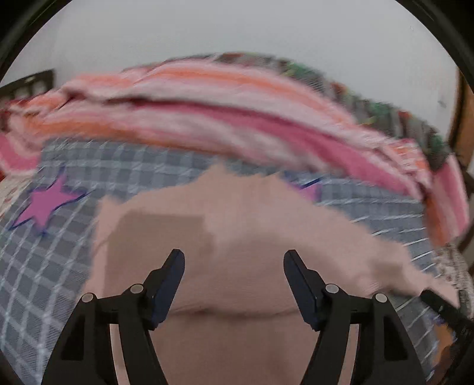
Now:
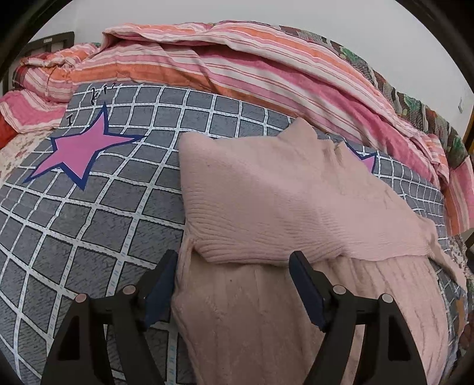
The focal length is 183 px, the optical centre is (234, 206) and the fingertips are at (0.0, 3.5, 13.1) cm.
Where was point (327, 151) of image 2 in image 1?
[251, 188]
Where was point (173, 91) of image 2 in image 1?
[112, 147]
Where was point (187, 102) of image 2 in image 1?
[122, 157]
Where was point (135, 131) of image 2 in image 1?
[84, 187]
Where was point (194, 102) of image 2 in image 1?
[128, 155]
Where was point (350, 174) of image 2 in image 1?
[280, 209]
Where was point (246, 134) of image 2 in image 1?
[168, 182]
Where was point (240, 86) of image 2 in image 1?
[166, 134]
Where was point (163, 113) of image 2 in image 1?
[104, 169]
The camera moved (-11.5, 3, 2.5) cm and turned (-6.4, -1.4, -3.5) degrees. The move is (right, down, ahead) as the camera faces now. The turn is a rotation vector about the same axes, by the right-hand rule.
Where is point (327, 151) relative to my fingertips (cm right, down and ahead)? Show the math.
Match in image 1: (251, 188)
Lens distortion: too large to triangulate
Depth by eye ≈ 25.9 cm
Right of the camera ≈ 15.0 cm
Down from the camera ≈ -8.9 cm
From the fingertips = (right, down, depth) − fingertips = (15.0, -8.9, 25.9) − (0.0, 3.5, 13.1) = (15.0, -12.4, 12.8) cm
Would the fingertips close on that exact spot? no
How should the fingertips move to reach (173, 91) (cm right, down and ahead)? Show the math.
Match in image 1: (112, 147)
Lens distortion: too large to triangulate
Depth by eye ≈ 22.7 cm
Right of the camera ≈ -9.4 cm
Down from the camera ≈ -17.5 cm
From the fingertips = (right, down, depth) − fingertips = (-9.4, -17.5, 22.7) − (0.0, 3.5, 13.1) = (-9.4, -21.0, 9.6) cm
Would the fingertips close on that exact spot? no
